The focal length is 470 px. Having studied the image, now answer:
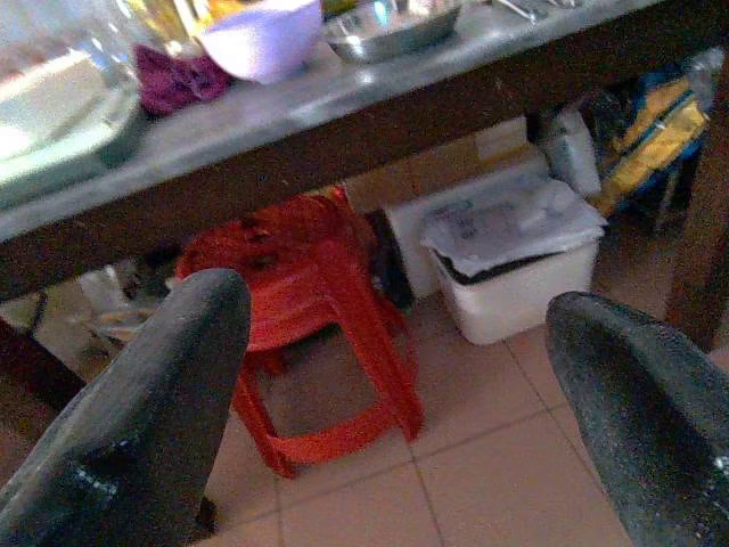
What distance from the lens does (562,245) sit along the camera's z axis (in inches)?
35.74

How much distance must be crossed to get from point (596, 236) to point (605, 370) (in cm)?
92.1

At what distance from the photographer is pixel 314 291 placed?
70.5 centimetres

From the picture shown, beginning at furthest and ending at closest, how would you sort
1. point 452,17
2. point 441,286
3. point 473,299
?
point 441,286 > point 473,299 > point 452,17

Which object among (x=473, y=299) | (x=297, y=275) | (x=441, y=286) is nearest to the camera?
(x=297, y=275)

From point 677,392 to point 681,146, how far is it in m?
1.019

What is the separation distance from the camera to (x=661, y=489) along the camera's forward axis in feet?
0.219

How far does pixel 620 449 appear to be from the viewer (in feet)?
0.250

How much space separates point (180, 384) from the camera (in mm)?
66

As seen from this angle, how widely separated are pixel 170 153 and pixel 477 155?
784 mm

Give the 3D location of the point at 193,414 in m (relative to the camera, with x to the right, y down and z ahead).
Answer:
(-0.027, 0.022, 0.070)

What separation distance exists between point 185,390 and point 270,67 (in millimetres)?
487

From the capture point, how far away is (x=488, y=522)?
79.8 cm

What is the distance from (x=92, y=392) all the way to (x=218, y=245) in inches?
30.44

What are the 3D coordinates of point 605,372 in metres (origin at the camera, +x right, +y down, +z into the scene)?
(0.041, 0.017, 0.081)

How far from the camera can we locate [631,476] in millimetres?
74

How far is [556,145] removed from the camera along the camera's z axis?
1.055 m

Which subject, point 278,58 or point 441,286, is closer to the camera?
point 278,58

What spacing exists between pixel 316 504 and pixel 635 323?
0.944 metres

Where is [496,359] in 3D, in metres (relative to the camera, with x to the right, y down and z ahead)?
(0.278, 0.193, 1.024)

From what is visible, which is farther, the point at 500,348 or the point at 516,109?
the point at 500,348

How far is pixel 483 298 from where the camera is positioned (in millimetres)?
954
